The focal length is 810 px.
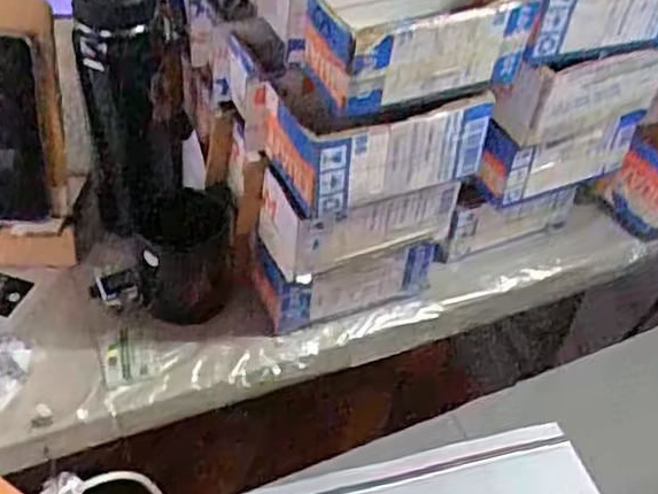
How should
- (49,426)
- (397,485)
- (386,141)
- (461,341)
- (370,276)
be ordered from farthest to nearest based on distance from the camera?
(461,341)
(370,276)
(49,426)
(386,141)
(397,485)

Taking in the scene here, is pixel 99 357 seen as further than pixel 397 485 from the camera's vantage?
Yes

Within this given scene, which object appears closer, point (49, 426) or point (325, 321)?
point (49, 426)

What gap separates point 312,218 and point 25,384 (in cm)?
29.6

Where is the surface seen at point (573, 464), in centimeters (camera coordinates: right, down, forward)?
(15.5, 13.8, 50.8)

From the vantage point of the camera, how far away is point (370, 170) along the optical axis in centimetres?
60.7

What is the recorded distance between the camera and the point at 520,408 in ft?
1.761

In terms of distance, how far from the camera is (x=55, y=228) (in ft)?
2.482

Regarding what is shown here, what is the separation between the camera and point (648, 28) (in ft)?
2.198

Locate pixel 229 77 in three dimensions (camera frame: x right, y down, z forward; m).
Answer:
(-0.087, -0.148, 0.708)

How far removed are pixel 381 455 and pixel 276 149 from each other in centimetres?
27.3

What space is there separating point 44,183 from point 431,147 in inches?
19.44

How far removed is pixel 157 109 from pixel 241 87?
148 millimetres

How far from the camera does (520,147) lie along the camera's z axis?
2.370 feet

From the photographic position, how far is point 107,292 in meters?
0.747

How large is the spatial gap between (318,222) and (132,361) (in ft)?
0.707

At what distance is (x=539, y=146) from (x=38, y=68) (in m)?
0.468

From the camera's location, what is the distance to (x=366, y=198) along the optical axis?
0.633 meters

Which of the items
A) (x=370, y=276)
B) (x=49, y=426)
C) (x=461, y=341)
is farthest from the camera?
(x=461, y=341)

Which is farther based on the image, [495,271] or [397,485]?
[495,271]

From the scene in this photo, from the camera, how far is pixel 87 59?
726 mm

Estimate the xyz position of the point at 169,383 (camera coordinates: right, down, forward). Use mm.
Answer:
(-141, 120, 709)

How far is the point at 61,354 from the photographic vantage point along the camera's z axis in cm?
72.7
